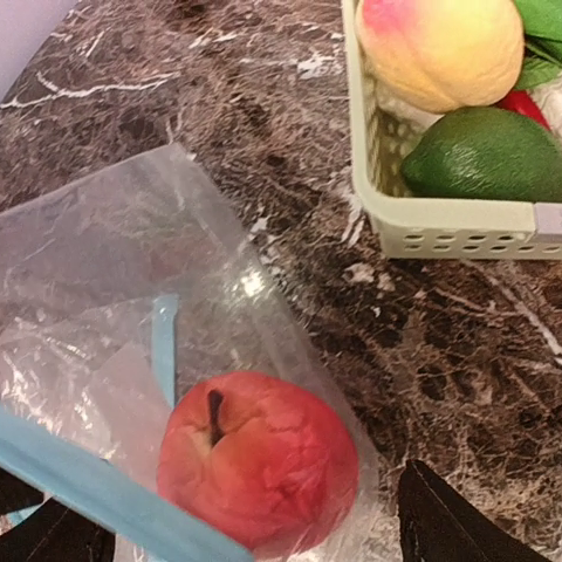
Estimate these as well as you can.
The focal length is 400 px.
> What's nearer the fingertips, the basket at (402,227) or the green fruit?
the basket
> How far across, left or right, is the bag at (116,292) from the jaws?
left 9.6 cm
> Along the approach direction, how far is the red apple past the fingertips?
1.1 cm
